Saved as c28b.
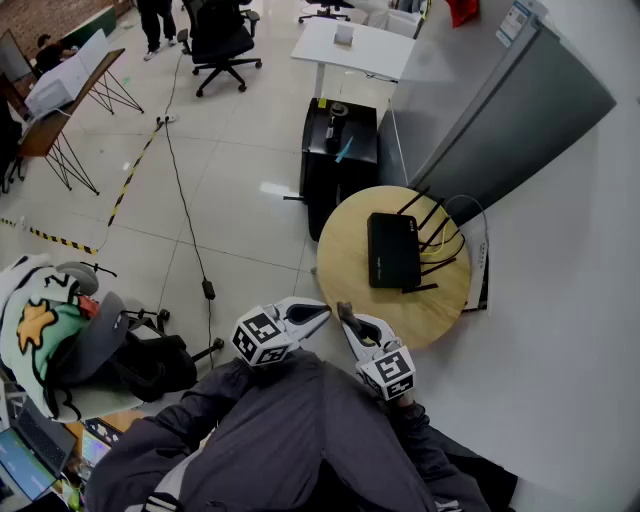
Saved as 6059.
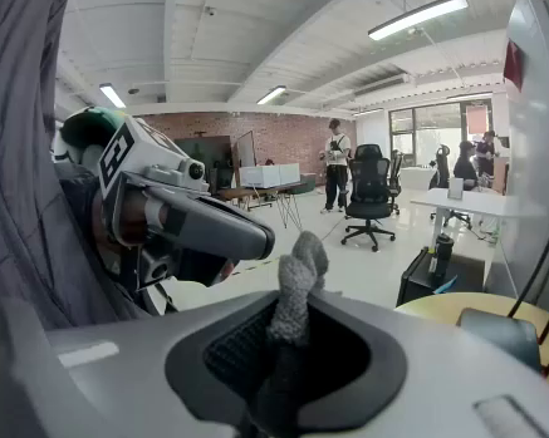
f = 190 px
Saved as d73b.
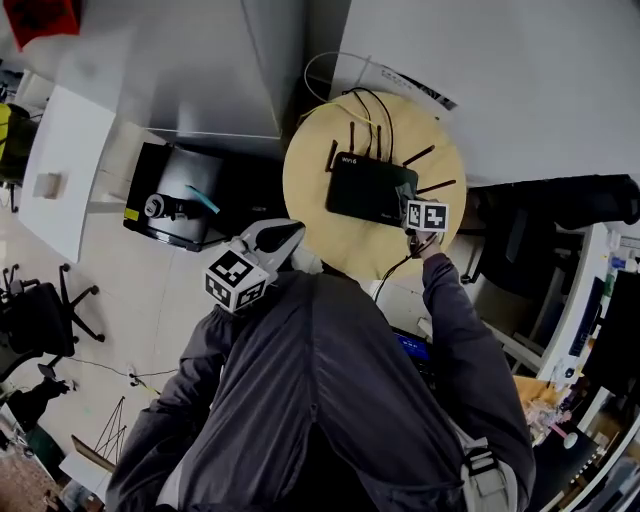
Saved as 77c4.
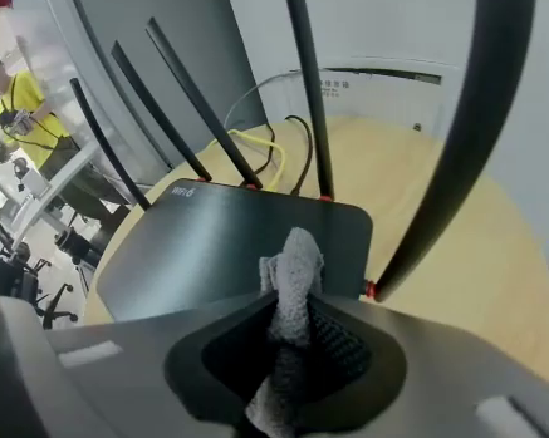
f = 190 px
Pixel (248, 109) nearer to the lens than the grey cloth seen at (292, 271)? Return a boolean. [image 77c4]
False
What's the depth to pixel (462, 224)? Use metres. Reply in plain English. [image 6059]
Judging by eye, pixel (462, 224) is 2.02 m from the camera.
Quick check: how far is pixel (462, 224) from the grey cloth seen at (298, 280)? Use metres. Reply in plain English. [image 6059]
Taking depth into account, pixel (462, 224) and the grey cloth seen at (298, 280) are 3.32 m apart.
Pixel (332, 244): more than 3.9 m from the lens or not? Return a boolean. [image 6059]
False
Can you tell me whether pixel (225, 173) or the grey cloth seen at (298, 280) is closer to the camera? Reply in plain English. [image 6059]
Of pixel (225, 173) and the grey cloth seen at (298, 280), the one in front from the camera's view is the grey cloth seen at (298, 280).
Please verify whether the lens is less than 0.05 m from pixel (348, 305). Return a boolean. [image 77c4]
False
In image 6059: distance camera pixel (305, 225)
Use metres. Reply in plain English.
Measured from the camera, pixel (305, 225) is 2.94 m away.
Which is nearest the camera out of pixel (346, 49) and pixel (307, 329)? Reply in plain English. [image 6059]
Of pixel (346, 49) and pixel (307, 329), the one in front from the camera's view is pixel (307, 329).
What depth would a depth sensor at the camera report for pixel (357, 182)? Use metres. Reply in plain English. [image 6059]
Pixel (357, 182) has a depth from the camera of 2.17 m.
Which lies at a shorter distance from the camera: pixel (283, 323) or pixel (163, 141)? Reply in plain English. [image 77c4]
When pixel (283, 323) and pixel (163, 141) are compared by distance to the camera, the closer is pixel (283, 323).
